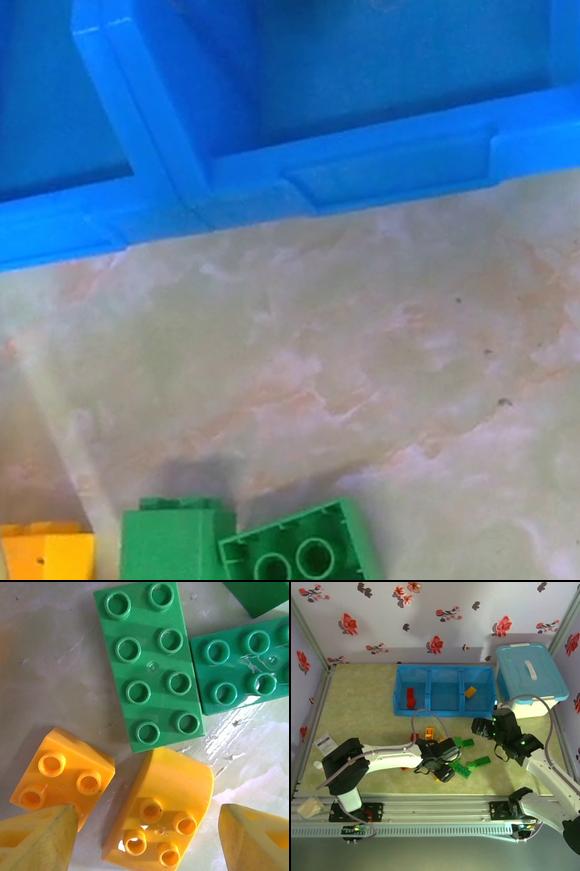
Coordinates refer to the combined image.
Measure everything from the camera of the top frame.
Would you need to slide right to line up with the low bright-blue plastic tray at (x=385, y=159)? yes
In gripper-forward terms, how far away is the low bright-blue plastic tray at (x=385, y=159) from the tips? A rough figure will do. about 0.17 m
